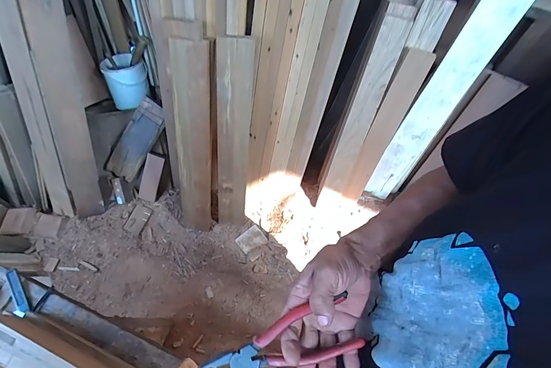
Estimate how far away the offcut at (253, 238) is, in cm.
153.4
